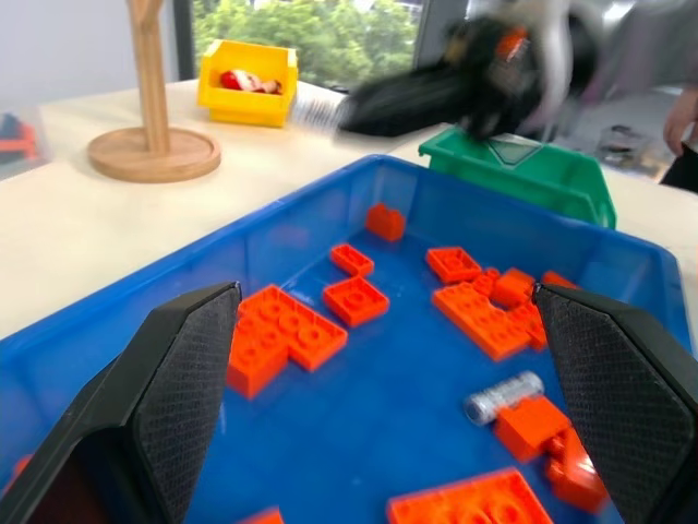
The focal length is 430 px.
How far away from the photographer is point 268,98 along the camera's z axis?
542 millimetres

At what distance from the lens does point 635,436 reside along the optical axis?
0.067m

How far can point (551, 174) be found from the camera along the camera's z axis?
42.9 cm

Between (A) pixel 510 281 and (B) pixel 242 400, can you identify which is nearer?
(B) pixel 242 400

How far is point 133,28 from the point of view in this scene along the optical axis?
36.1cm

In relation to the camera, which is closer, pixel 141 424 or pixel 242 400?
pixel 141 424

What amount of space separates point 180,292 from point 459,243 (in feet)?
0.750

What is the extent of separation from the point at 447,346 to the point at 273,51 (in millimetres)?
549

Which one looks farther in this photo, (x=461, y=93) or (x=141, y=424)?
(x=461, y=93)

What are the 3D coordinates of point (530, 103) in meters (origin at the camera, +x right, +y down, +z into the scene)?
(0.096, -0.089, 0.230)

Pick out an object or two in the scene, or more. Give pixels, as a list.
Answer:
- green bin [522, 175]

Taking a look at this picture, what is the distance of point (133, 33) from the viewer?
363mm

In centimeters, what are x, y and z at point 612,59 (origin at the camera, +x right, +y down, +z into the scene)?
(15.7, -12.6, 25.5)

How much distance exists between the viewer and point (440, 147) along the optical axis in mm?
353

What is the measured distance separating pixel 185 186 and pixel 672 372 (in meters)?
0.408

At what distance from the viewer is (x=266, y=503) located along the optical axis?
176mm

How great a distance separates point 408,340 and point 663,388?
0.671ft

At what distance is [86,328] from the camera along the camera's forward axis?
0.170 m
